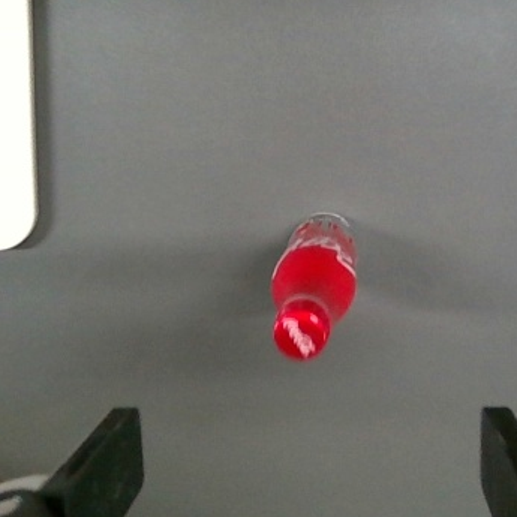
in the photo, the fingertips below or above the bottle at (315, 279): Below.
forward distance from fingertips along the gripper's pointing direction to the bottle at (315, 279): 6 in.
